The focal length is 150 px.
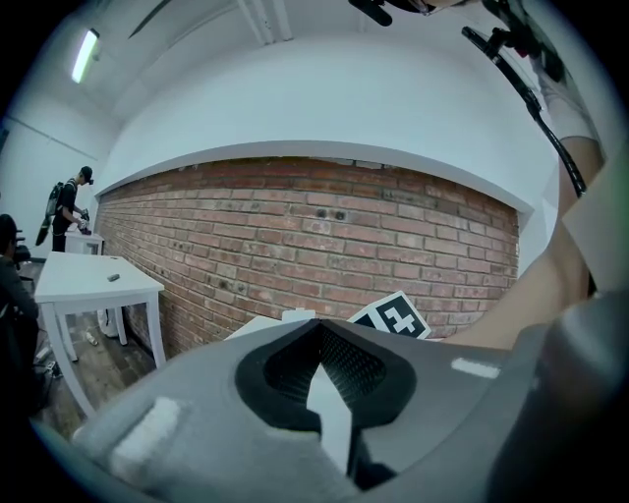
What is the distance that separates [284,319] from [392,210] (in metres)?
0.52

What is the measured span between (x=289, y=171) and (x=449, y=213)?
27.22 inches

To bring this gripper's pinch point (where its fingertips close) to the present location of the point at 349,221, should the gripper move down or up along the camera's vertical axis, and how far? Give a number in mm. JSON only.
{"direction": "up", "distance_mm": 158}

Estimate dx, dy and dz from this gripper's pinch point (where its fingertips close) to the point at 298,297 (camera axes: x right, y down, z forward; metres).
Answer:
(-0.072, 0.120, 0.418)

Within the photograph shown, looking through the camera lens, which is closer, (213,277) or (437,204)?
(437,204)

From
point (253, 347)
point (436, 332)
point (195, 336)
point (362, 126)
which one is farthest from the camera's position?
point (195, 336)

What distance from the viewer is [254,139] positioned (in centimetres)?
45.1

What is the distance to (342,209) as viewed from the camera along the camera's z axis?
1.757 feet

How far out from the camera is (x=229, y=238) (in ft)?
1.91

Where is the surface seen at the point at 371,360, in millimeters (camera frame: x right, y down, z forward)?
(27, 54, 60)

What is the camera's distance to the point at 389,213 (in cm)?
51.4

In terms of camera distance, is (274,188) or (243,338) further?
(274,188)

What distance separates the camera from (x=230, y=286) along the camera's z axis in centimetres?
56.4

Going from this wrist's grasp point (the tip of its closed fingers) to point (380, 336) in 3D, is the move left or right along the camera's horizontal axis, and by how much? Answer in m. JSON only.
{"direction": "right", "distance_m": 0.031}

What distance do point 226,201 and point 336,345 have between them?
72.0 cm

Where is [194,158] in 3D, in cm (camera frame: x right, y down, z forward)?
(-60.5, -45.6, 54.5)

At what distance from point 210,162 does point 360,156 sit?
754mm

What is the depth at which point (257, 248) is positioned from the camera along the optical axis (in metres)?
0.56

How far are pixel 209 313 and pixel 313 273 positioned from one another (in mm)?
524

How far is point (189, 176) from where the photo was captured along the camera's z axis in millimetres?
651

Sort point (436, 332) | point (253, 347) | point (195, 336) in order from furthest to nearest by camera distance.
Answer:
point (195, 336), point (436, 332), point (253, 347)

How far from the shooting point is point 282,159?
57.9cm

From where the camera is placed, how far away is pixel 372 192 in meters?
0.53

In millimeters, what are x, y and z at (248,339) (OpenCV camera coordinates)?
(-40, 53, 75)

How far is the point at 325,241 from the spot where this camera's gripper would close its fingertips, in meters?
0.43

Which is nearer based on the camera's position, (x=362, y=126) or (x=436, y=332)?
(x=362, y=126)

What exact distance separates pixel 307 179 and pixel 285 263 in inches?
13.56
